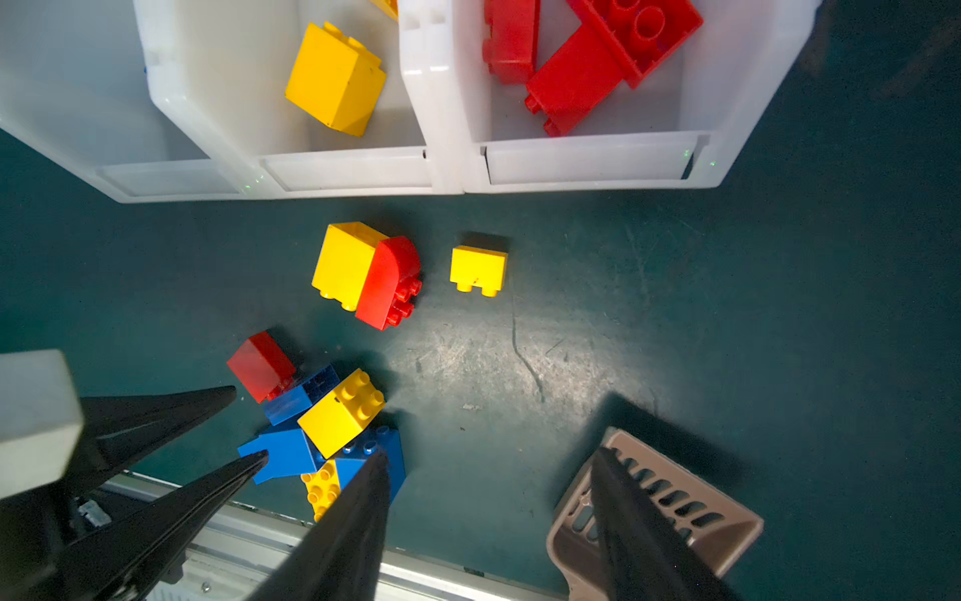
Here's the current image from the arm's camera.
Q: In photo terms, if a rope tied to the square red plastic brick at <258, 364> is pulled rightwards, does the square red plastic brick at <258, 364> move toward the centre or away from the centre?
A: toward the centre
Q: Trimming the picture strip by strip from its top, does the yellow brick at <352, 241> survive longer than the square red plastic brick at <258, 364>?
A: no
